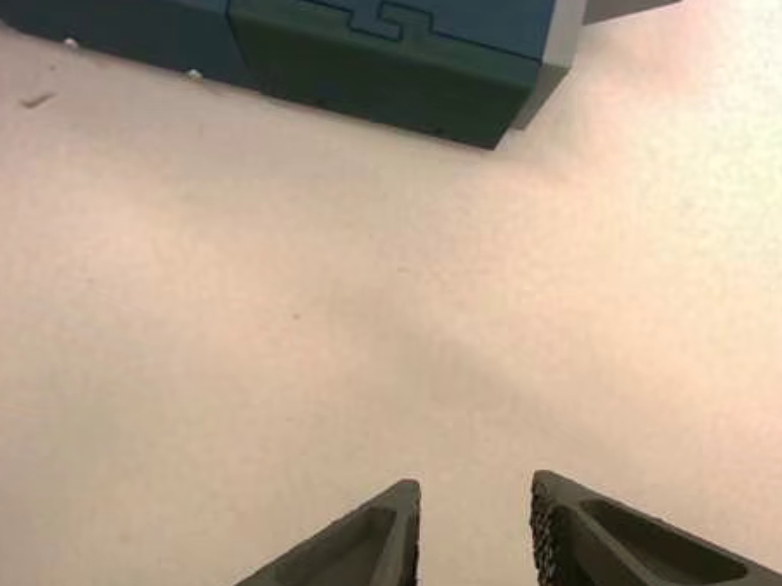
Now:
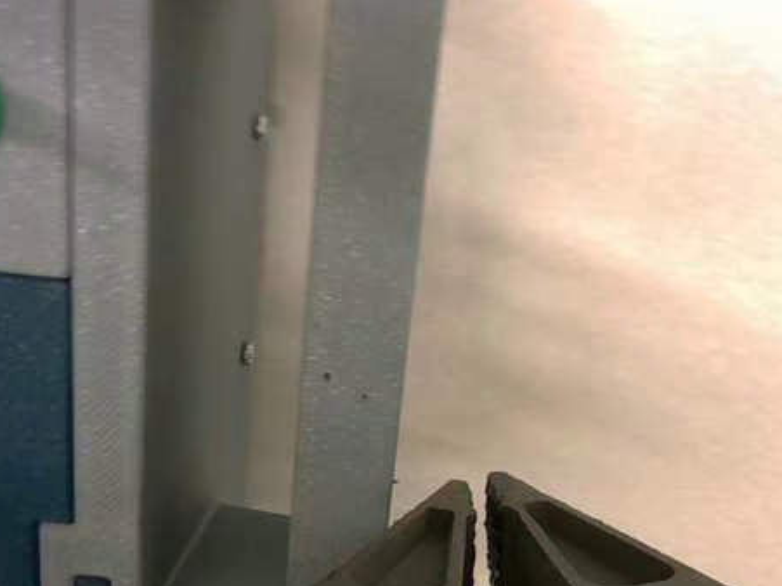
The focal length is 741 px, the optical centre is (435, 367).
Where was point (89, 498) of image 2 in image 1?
out of view
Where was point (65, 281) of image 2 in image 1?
out of view
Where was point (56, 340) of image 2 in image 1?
out of view
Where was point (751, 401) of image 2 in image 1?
[700, 27]
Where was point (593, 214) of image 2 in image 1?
out of view
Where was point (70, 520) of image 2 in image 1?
out of view
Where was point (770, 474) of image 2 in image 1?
[709, 79]
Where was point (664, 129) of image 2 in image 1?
out of view
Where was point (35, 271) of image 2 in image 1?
out of view
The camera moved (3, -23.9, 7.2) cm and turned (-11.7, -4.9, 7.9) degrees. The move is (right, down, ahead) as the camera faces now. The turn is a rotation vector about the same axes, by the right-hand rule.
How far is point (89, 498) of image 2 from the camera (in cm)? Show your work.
Same point in image 1: out of view, so can't triangulate
Depth ≈ 12.8 cm
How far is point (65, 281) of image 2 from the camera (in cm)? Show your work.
Same point in image 1: out of view, so can't triangulate
Depth ≈ 12.0 cm
